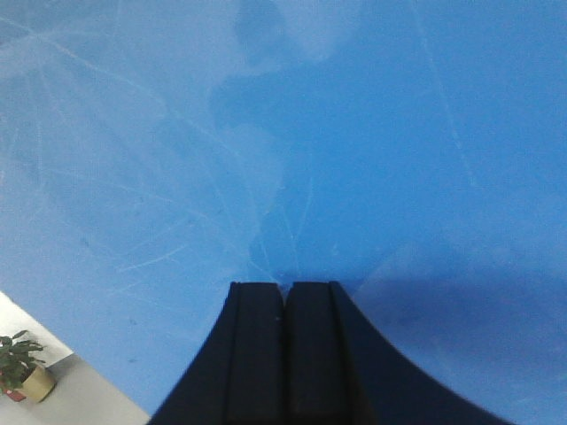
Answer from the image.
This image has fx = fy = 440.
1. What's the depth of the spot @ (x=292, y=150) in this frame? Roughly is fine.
4 inches
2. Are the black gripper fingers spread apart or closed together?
The black gripper fingers are closed together.
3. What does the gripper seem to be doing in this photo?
It seems to be approaching or touching a large, scratched blue surface.
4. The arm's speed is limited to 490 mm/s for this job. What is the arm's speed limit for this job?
The arm's speed limit is 490 mm/s.
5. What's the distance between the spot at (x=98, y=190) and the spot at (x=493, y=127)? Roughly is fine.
4 inches
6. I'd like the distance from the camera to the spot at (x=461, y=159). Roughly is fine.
4 inches
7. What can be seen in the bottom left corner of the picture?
There is a leafy green potted plant in the bottom left corner.
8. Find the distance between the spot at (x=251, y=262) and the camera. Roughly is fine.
5 inches
